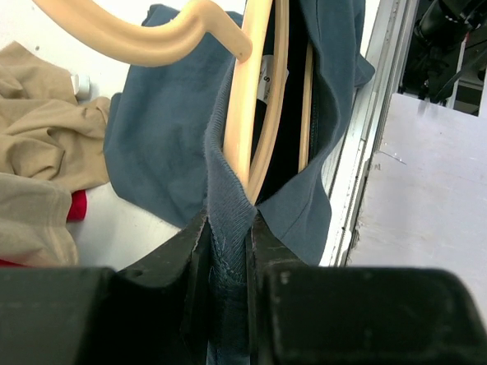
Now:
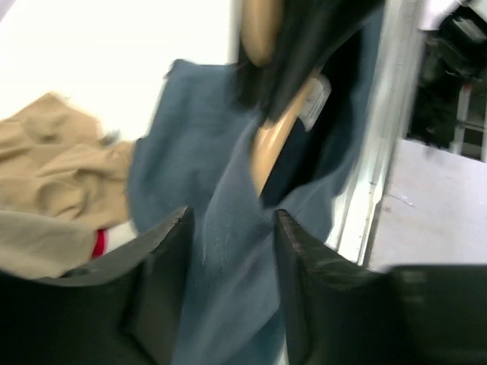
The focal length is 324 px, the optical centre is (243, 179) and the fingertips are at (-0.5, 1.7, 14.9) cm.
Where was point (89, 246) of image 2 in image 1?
[67, 208]
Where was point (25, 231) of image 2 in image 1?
out of view
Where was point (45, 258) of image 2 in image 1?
[14, 220]
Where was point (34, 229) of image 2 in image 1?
[2, 190]
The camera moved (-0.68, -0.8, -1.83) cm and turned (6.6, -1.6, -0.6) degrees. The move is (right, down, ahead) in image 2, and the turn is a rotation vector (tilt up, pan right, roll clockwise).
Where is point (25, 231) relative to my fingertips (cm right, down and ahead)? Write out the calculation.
Same point in image 1: out of view, so can't triangulate
Depth ~ 26.1 cm
Right of the camera ~ -17.8 cm
Down from the camera ~ 4.3 cm
Offset = (right, down, depth) - fingertips = (-17.8, 4.3, 26.1) - (-0.5, 1.7, 14.9) = (-17.3, 2.6, 11.2) cm
Between the fingers? no
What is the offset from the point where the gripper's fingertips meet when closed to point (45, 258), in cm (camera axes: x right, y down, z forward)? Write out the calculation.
Same point in image 1: (14, 220)
Lens distortion: small
With the camera's turn undone = (14, 220) rotated by (-6.6, 1.6, 0.6) degrees = (22, 255)
Parallax in x = 22 - 45 = -23 px
Pixels from centre = 22 - 243 = -221 px
Depth = (focal length * move right - pixels from centre * move ahead) / parallax = (324 * (-0.68) - (-221) * (-1.83)) / (-23) = (-220.32 - 404.43) / (-23) = -624.75 / (-23) = 27.2 cm
Right of the camera ~ -16.9 cm
Down from the camera ~ 6.7 cm
Offset = (right, down, depth) - fingertips = (-16.9, 6.7, 27.2) - (-0.5, 1.7, 14.9) = (-16.4, 5.0, 12.3) cm
Between the fingers? no
